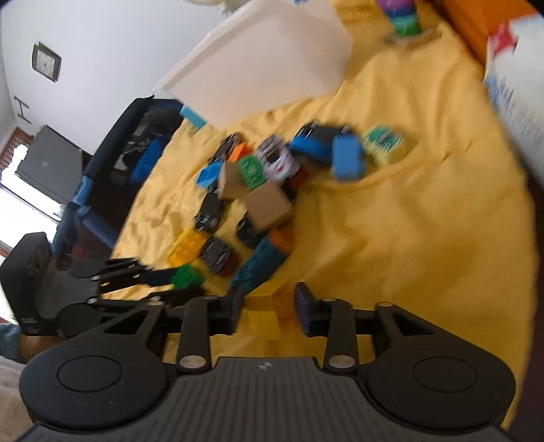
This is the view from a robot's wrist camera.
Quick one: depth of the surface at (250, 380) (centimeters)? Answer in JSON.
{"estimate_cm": 4.9}
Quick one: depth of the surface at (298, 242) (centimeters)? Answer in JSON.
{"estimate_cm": 19.4}
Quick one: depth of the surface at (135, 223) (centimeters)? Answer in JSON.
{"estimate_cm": 47.0}
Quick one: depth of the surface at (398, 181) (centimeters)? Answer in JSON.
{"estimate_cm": 15.8}
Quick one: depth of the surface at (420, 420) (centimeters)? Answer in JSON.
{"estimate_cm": 3.2}
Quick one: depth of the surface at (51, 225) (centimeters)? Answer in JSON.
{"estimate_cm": 203.3}
